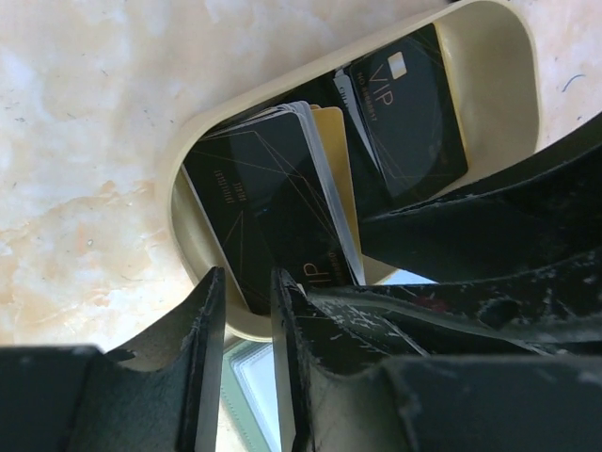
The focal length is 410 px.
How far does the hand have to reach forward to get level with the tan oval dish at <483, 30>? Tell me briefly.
11.5 cm from the fingertips.
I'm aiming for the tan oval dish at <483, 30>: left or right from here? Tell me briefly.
right
